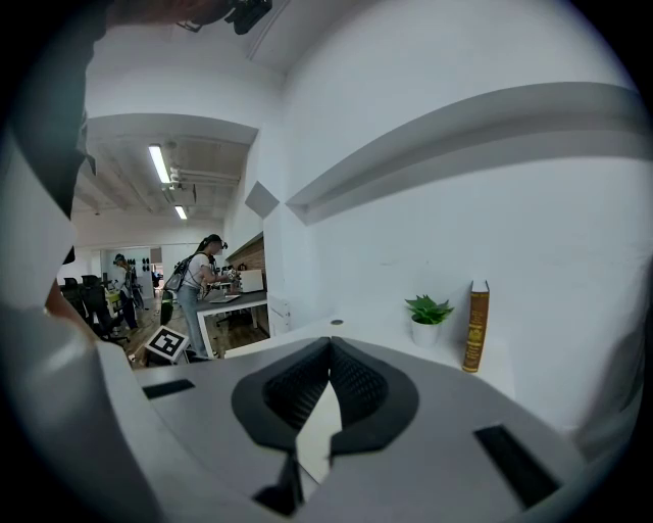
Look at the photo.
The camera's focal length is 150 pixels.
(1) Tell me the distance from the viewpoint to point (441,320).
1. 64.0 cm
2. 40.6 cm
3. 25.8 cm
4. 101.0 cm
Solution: 2
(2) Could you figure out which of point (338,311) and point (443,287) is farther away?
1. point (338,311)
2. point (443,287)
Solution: 1
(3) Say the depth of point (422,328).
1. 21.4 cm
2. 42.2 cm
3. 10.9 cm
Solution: 2
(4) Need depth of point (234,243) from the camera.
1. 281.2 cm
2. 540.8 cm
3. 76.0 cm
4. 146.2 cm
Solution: 1
